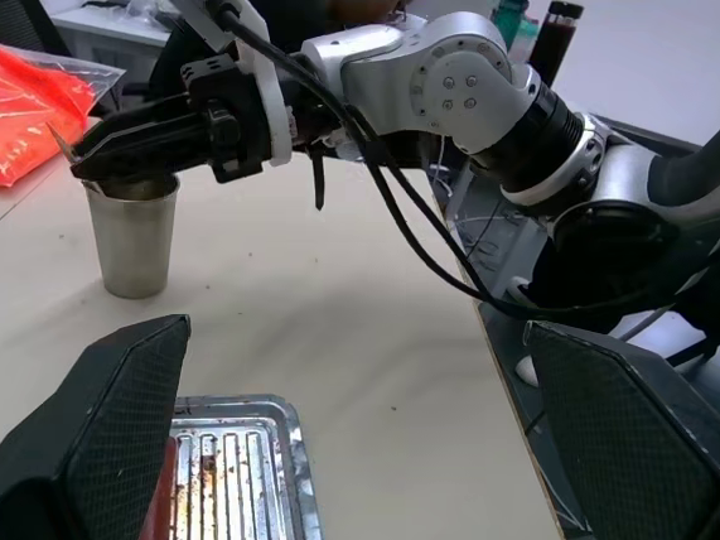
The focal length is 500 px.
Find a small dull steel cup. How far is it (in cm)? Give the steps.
Location: (133, 213)
Edges: (96, 244), (172, 233)
Apparent span = √((172 - 96)² + (244 - 233)²) = 77 px
Actual span ≈ 5.0 cm
Depth = focal length × actual span / apparent span = 500 × 5.0 / 77 = 32.5 cm
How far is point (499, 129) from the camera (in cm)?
28.9
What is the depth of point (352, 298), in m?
0.406
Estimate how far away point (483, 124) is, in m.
0.287
